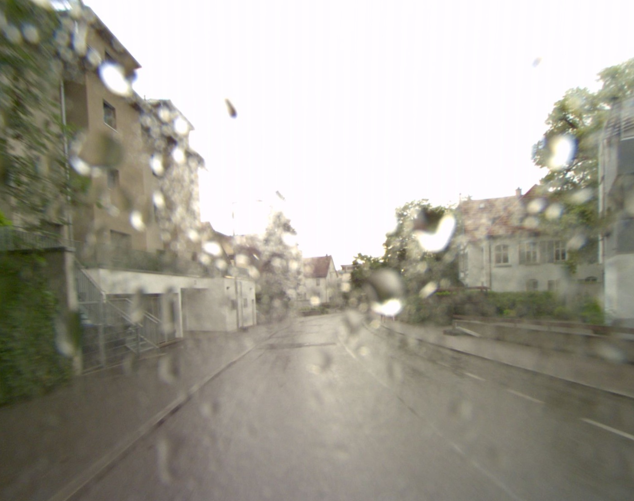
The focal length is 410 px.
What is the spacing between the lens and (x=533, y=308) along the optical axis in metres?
28.2

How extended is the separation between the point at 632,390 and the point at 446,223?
52090 millimetres

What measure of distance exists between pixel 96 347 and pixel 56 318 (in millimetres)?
1718

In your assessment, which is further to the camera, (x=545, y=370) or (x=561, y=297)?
(x=561, y=297)

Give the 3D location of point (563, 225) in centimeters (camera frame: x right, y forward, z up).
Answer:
(1645, 3017, 140)

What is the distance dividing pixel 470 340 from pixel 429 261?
1518 inches

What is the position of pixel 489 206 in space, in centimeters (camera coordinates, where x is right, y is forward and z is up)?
(1855, 4836, 444)

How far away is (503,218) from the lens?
138 feet

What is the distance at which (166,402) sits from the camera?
674 centimetres

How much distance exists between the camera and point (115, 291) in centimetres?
1427

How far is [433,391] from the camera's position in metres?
7.91

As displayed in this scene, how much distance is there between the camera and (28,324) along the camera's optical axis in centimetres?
667

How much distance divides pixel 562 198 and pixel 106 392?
1455 inches

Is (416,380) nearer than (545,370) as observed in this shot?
Yes

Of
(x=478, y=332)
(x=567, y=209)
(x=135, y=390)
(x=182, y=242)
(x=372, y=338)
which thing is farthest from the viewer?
(x=567, y=209)

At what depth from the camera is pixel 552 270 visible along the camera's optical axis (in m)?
39.6

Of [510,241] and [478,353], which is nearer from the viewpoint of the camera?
[478,353]

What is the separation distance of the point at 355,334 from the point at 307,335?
2764 mm

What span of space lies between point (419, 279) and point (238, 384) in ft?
168

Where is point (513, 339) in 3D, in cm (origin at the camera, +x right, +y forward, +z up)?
(660, 1436, -310)

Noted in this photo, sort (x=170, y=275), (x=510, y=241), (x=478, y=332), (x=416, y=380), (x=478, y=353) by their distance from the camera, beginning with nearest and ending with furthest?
(x=416, y=380)
(x=478, y=353)
(x=478, y=332)
(x=170, y=275)
(x=510, y=241)

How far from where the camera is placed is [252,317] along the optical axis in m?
32.2

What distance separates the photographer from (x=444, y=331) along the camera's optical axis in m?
22.9
